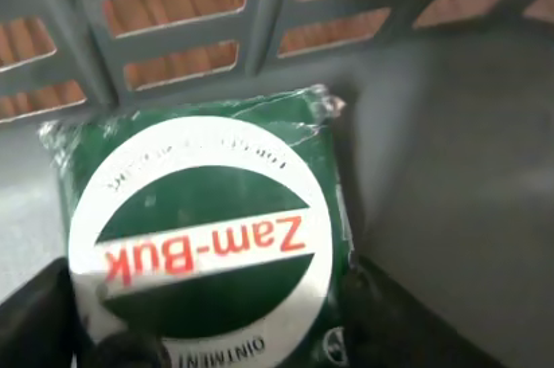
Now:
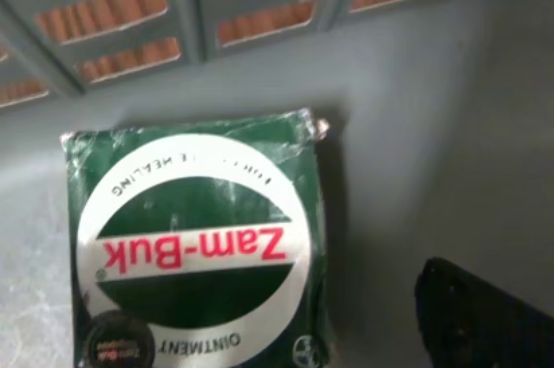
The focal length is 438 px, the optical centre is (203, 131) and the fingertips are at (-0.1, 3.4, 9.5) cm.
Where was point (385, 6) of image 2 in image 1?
[316, 51]
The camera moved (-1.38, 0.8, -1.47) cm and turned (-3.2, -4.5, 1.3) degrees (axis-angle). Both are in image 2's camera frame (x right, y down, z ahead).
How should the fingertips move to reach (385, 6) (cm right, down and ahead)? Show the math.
Same point in image 1: (316, 51)
Lens distortion: small
With the camera's turn undone = (316, 51) rotated by (3.2, 4.5, -1.3) degrees = (353, 20)
Shift in x = 353 - 385 = -32 px
Pixels from centre = 353 - 203 = 150 px
Depth = (focal length * move right - pixels from centre * move ahead) / shift = (438 * (-1.38) - 150 * (-1.47)) / (-32) = (-604.44 - (-220.5)) / (-32) = -383.94 / (-32) = 12.0 cm
Right of the camera = (x - centre x) * depth / focal length = (385 - 203) * 12.0 / 438 = 5.0 cm
Down from the camera = (y - centre y) * depth / focal length = (6 - 131) * 12.0 / 438 = -3.4 cm
From the fingertips = (right, down, depth) - fingertips = (5.0, -3.4, 12.0) - (-0.1, 3.4, 9.5) = (5.1, -6.8, 2.5) cm
Between the fingers? no
